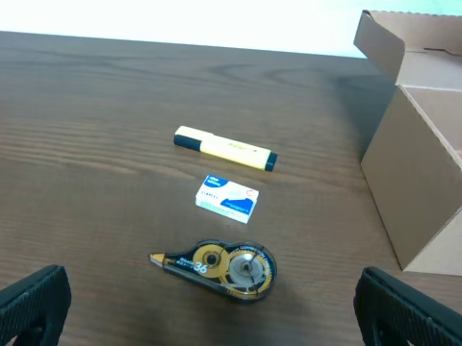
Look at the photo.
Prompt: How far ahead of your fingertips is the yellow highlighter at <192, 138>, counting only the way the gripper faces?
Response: Approx. 10.3 in.

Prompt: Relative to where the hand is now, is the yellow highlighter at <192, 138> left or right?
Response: My answer: left.

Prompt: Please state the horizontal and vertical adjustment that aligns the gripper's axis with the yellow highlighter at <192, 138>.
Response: Shift 0.8 in left and 1.9 in down.

